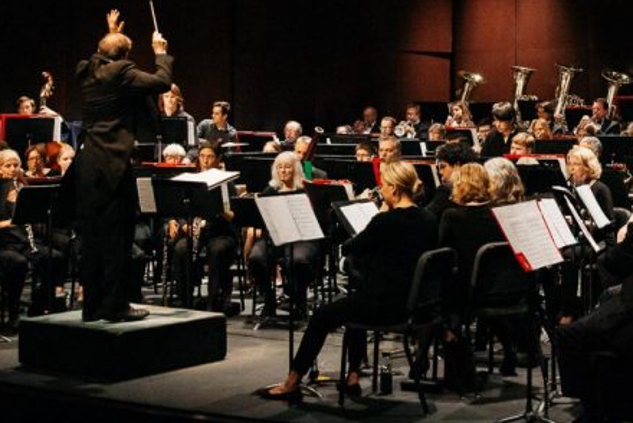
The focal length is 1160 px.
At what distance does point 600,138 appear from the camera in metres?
10.2

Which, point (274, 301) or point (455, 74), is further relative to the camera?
point (455, 74)

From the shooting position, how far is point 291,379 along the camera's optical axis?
20.4 ft

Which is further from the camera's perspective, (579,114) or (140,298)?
(579,114)

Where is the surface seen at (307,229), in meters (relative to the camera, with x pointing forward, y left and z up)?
(6.70, 0.05, -0.10)

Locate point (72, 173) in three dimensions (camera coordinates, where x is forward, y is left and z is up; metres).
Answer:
(6.75, 1.41, 0.22)

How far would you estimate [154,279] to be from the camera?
1001 cm

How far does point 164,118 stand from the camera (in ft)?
40.0

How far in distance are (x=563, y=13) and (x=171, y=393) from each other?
13.0 meters

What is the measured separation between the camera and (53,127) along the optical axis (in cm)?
1168

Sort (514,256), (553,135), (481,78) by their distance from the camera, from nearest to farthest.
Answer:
(514,256) < (553,135) < (481,78)

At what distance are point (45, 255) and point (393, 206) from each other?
130 inches

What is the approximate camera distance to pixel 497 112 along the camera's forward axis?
10225 millimetres

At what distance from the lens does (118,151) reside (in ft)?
21.8

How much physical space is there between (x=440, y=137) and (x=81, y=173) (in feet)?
21.9

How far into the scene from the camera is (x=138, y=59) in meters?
14.8

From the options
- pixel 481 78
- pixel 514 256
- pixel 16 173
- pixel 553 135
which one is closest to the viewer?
pixel 514 256

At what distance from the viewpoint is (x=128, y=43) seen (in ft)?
22.4

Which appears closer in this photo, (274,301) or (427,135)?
(274,301)

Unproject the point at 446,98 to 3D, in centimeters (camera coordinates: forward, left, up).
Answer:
(1886, -213, 185)

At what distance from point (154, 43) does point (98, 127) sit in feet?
2.31

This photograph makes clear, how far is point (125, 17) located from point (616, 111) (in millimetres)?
6785

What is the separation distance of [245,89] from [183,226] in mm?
7377
